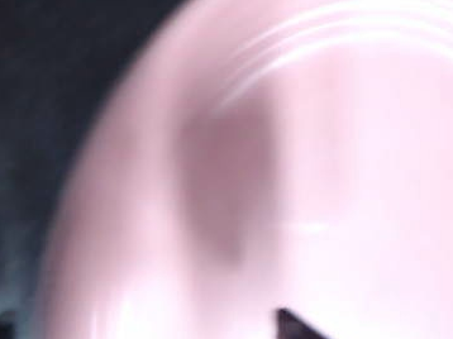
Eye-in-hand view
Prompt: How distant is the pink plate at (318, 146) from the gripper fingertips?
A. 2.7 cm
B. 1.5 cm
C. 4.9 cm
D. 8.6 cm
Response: D

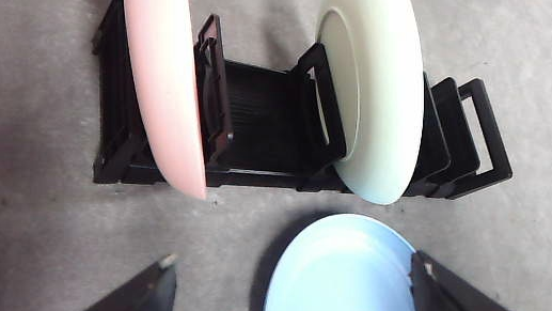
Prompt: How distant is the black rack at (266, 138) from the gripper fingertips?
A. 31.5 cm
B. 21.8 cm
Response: A

